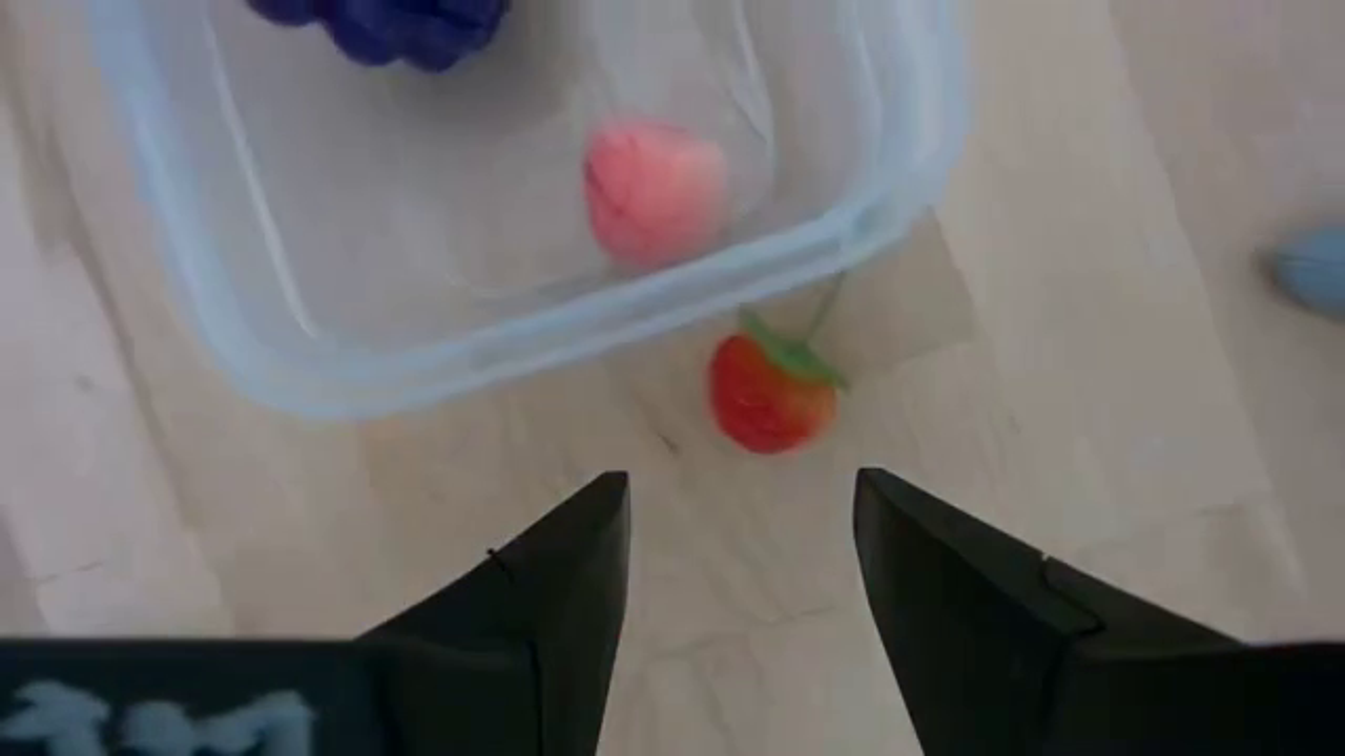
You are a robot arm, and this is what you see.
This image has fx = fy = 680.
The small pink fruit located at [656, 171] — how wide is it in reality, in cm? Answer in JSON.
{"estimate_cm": 2.6}
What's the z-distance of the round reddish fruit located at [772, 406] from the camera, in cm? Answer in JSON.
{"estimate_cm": 13.3}
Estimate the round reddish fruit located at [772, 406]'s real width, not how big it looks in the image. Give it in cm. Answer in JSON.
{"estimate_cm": 2.5}
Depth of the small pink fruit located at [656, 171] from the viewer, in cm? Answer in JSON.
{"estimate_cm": 12.1}
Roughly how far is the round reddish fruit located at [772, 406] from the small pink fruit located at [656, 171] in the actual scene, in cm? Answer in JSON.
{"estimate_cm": 4.9}
